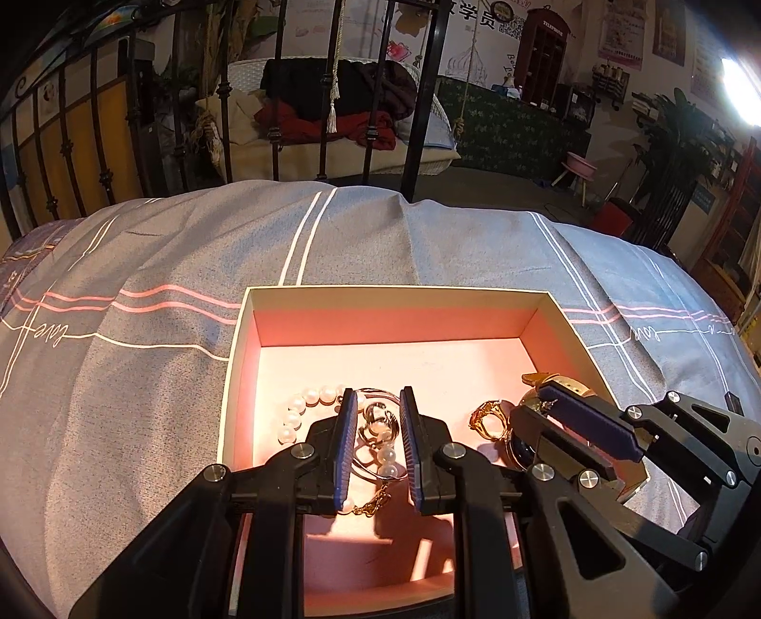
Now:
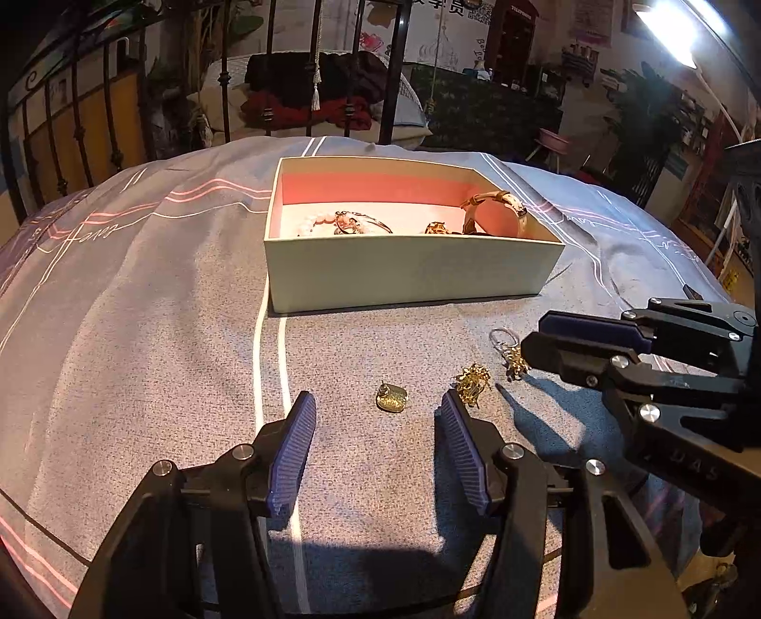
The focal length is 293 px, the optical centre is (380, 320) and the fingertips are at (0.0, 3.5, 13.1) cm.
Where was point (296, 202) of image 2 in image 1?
[277, 343]
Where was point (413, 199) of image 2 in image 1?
[452, 334]
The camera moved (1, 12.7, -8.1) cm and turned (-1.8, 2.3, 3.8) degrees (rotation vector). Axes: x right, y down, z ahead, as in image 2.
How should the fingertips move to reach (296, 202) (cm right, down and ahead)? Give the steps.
Match in image 1: (277, 343)
Lens distortion: too large to triangulate
Depth by eye ≈ 25.6 cm
Right of the camera ≈ -8.1 cm
Down from the camera ≈ -11.4 cm
Offset = (right, down, depth) - fingertips = (-8.1, -11.4, 25.6) - (0.0, 3.5, 13.1) = (-8.1, -14.9, 12.5) cm
Is that point where the fingertips would close? no
